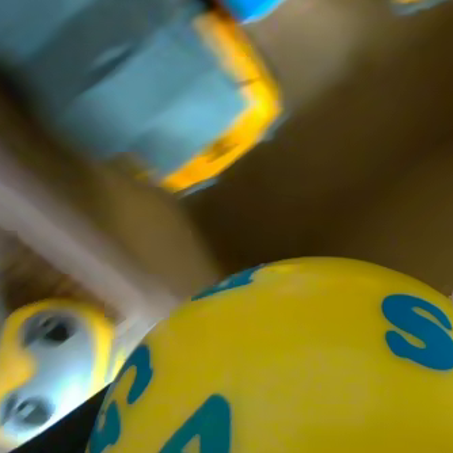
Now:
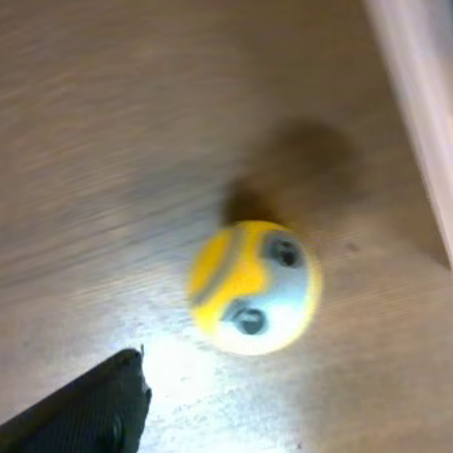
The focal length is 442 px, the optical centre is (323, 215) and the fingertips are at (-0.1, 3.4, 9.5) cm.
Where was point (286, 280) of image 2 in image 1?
[62, 355]
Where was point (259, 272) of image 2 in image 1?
[25, 361]
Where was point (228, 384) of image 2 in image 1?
out of view
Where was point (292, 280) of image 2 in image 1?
[70, 351]
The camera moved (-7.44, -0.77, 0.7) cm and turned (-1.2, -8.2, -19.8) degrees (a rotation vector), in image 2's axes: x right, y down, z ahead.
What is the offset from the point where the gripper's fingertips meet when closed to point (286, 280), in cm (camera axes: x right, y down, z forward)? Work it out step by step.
Same point in image 1: (62, 355)
Lens distortion: small
Without the rotation = (62, 355) rotated by (1.2, 8.2, 19.8) degrees = (114, 256)
Parallax in x = 114 − 286 = -172 px
Pixels from centre = 114 − 323 = -209 px
Depth = (focal length × move right − pixels from centre × move ahead) ÷ parallax = (442 × (-7.44) − (-209) × 0.7) ÷ (-172) = (-3288.48 − (-146.3)) ÷ (-172) = -3142.18 ÷ (-172) = 18.3 cm
Right of the camera = (x − centre x) × depth ÷ focal length = (286 − 323) × 18.3 ÷ 442 = -1.5 cm
Down from the camera = (y − centre y) × depth ÷ focal length = (280 − 215) × 18.3 ÷ 442 = 2.7 cm
Offset = (right, down, depth) − fingertips = (-1.5, 2.7, 18.3) − (-0.1, 3.4, 9.5) = (-1.4, -0.7, 8.8) cm
Between the fingers? no
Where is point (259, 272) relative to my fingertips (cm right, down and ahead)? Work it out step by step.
Same point in image 1: (25, 361)
Lens distortion: small
Without the rotation = (25, 361) rotated by (1.2, 8.2, 19.8) degrees = (83, 250)
Parallax in x = 83 − 259 = -176 px
Pixels from centre = 83 − 323 = -240 px
Depth = (focal length × move right − pixels from centre × move ahead) ÷ parallax = (442 × (-7.44) − (-240) × 0.7) ÷ (-176) = (-3288.48 − (-168)) ÷ (-176) = -3120.48 ÷ (-176) = 17.7 cm
Right of the camera = (x − centre x) × depth ÷ focal length = (259 − 323) × 17.7 ÷ 442 = -2.6 cm
Down from the camera = (y − centre y) × depth ÷ focal length = (272 − 215) × 17.7 ÷ 442 = 2.3 cm
Offset = (right, down, depth) − fingertips = (-2.6, 2.3, 17.7) − (-0.1, 3.4, 9.5) = (-2.5, -1.1, 8.2) cm
Between the fingers? no
